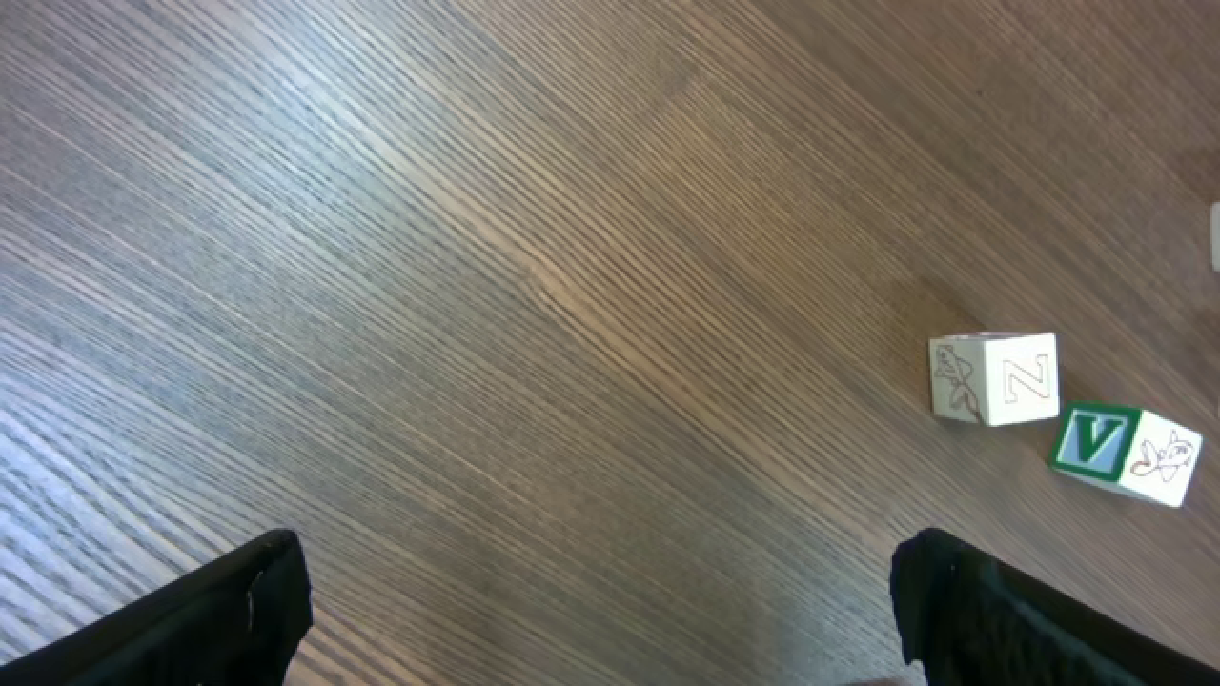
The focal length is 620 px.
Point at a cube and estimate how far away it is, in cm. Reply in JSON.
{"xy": [994, 368], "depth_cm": 21.2}
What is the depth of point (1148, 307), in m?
0.263
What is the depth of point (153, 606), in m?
0.068
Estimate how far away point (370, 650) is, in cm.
20.3
